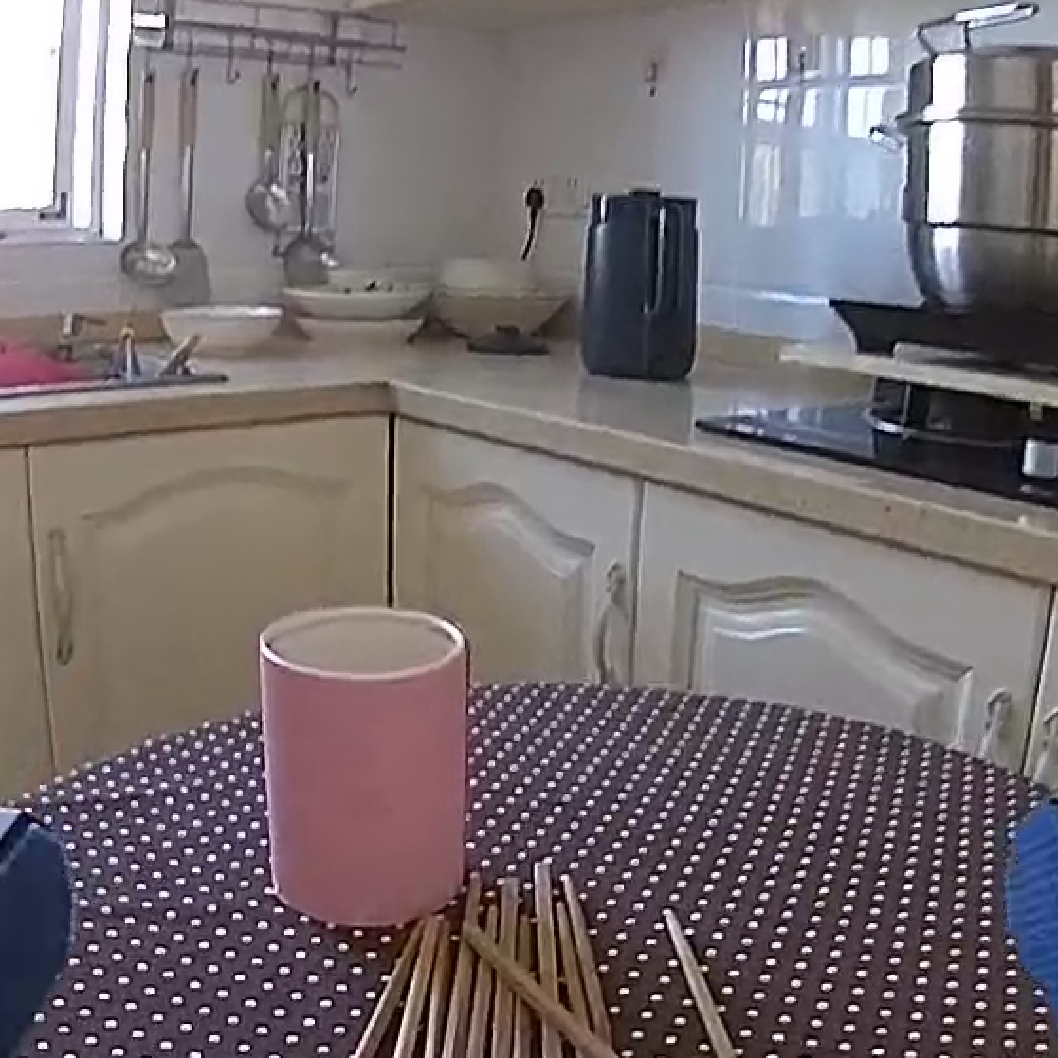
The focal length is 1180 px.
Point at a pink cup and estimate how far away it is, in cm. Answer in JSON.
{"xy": [359, 685], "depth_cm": 41.4}
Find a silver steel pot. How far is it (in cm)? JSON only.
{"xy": [1043, 164], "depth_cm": 92.5}
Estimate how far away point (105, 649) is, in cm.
116.6
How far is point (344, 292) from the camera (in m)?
1.730
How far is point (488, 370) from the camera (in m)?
1.476
